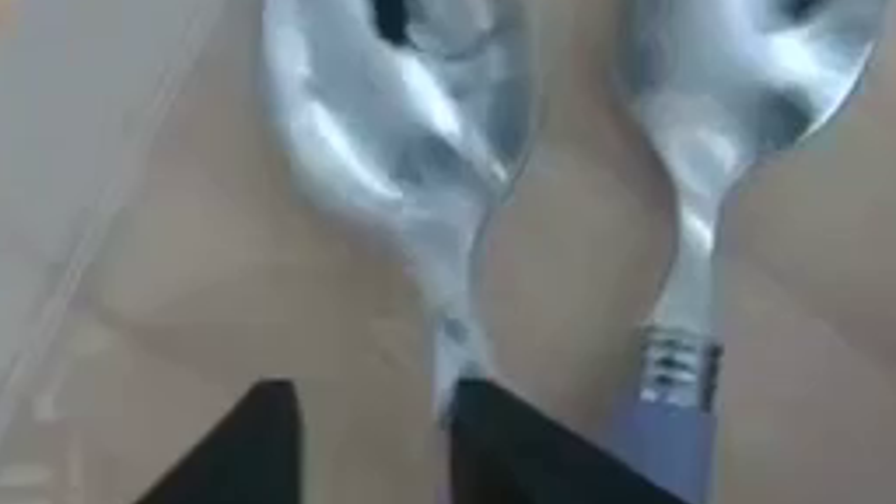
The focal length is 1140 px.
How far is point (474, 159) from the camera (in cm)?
14.0
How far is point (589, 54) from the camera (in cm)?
16.0
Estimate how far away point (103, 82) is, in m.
0.158
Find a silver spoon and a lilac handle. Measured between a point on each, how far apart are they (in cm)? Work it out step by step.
Silver spoon: pixel (397, 40), depth ≈ 13.8 cm
Lilac handle: pixel (659, 432), depth ≈ 14.1 cm
Offset in the image plane ≈ 5.8 cm
Depth offset = 14.1 - 13.8 = 0.3 cm
Distance = sqrt(offset in the image plane^2 + depth offset^2) = sqrt(5.8^2 + 0.3^2) = 5.8 cm
